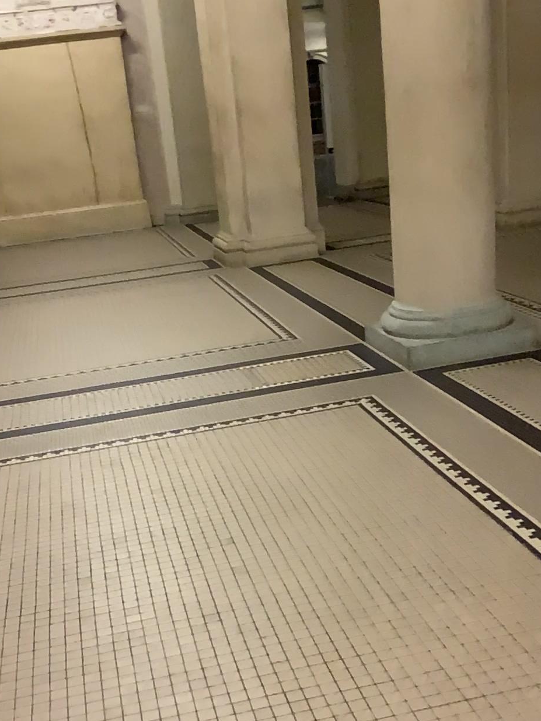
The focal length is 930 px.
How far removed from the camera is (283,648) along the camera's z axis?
96.3 inches

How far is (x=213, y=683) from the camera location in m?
2.32

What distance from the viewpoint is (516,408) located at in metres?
4.15

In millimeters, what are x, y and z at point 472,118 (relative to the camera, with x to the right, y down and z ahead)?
(1010, -1205, 4801)

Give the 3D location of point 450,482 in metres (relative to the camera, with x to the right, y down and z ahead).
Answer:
(0.66, 0.45, 3.43)

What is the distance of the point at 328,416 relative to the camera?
170 inches

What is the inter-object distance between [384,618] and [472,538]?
549 millimetres

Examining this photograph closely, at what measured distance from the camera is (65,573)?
2996mm

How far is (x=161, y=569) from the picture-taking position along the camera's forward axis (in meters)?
2.95

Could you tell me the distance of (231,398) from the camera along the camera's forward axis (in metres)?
4.73

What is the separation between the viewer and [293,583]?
2790 millimetres

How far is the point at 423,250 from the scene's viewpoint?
16.4 feet

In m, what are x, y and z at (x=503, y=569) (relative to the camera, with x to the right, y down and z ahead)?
(0.69, 0.62, 2.75)
